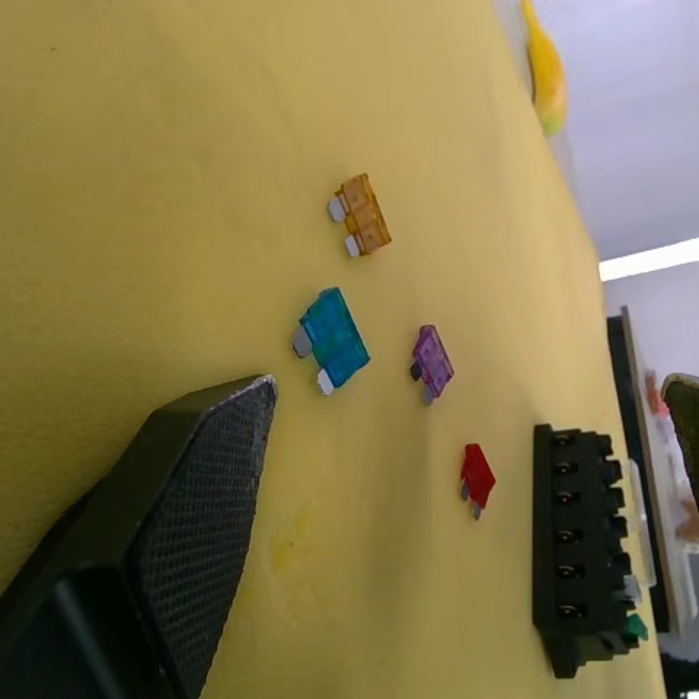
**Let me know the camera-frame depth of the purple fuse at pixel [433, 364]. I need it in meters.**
0.170 m

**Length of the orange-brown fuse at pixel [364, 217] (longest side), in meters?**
0.018 m

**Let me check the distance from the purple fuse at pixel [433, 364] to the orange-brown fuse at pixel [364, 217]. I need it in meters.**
0.050 m

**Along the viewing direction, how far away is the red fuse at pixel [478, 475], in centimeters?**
18.6 cm

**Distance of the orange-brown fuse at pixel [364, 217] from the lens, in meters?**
0.144 m

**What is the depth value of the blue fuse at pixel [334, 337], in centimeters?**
12.0 cm

